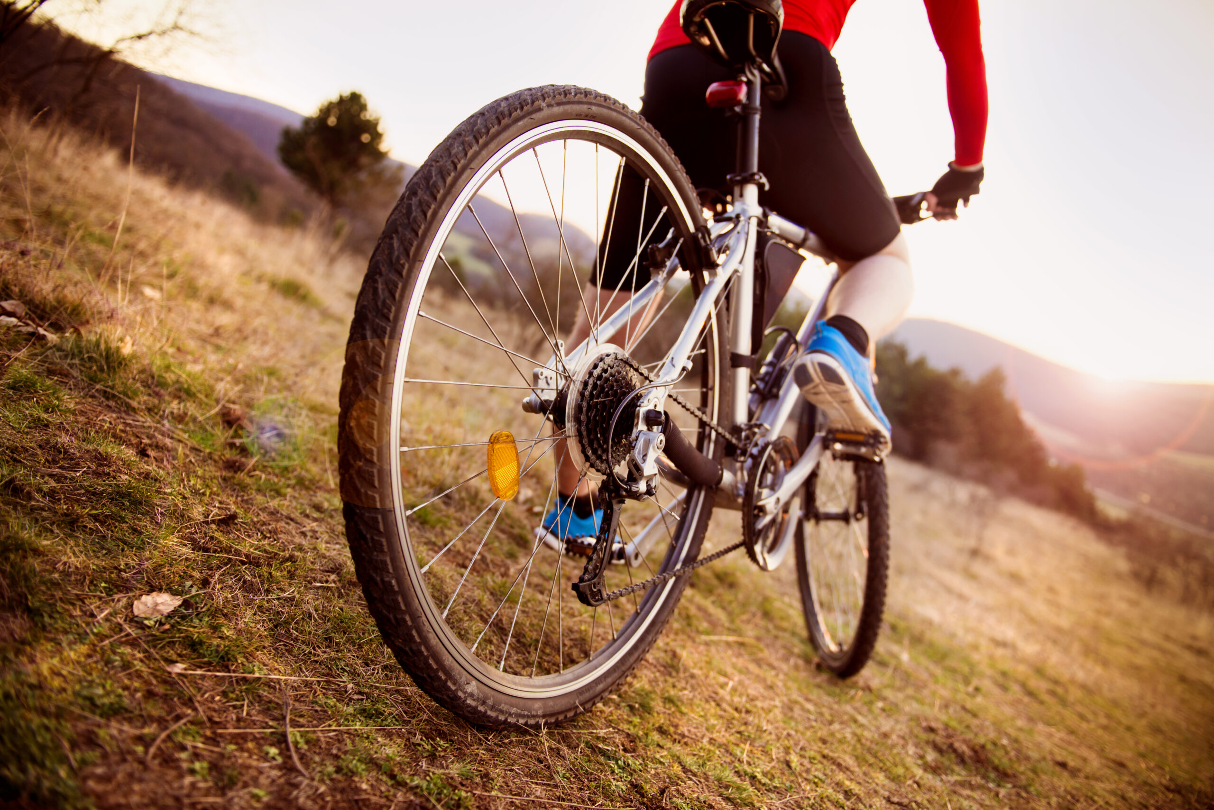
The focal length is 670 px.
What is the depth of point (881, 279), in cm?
96.6
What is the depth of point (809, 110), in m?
0.85
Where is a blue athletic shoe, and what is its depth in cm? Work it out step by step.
Pixel: (840, 385)
Edge pixels: (810, 336), (883, 448)
Apparent size = sqrt((883 - 810)**2 + (448 - 336)**2) = 134 px
True size ~ 17.6 cm
Distance = focal length * true size / apparent size = 670 * 17.6 / 134 = 88.0 cm
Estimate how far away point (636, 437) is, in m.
0.67
